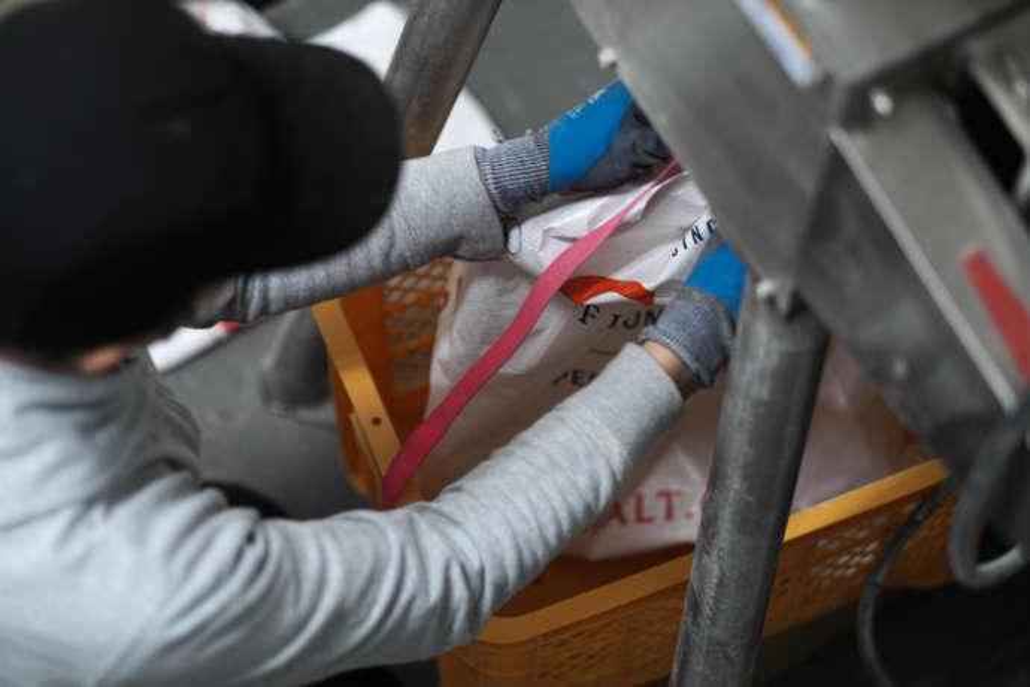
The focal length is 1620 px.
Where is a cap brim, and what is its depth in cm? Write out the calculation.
Pixel: (318, 148)
Endpoints: (312, 47), (327, 253)
Size in pixels = sqrt((327 - 312)**2 + (253 - 47)**2) = 207 px
Real size ~ 15.5 cm
Depth = focal length * real size / size in pixels = 1620 * 15.5 / 207 = 121.3 cm
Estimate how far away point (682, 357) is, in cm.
142.8
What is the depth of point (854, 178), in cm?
110.8
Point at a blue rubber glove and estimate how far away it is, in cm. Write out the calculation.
Pixel: (573, 153)
Endpoints: (484, 184), (650, 126)
Size in pixels = sqrt((650 - 484)**2 + (184 - 126)**2) = 176 px
Real size ~ 16.9 cm
Depth = focal length * real size / size in pixels = 1620 * 16.9 / 176 = 155.6 cm
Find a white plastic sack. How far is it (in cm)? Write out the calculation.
Pixel: (596, 339)
Endpoints: (448, 290), (909, 465)
Size in pixels = sqrt((909 - 448)**2 + (465 - 290)**2) = 493 px
Real size ~ 51.6 cm
Depth = focal length * real size / size in pixels = 1620 * 51.6 / 493 = 169.6 cm
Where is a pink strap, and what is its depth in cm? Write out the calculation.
Pixel: (502, 348)
Endpoints: (382, 504), (669, 163)
Size in pixels = sqrt((669 - 382)**2 + (504 - 163)**2) = 446 px
Real size ~ 43.0 cm
Depth = focal length * real size / size in pixels = 1620 * 43.0 / 446 = 156.2 cm
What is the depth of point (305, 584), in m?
1.290
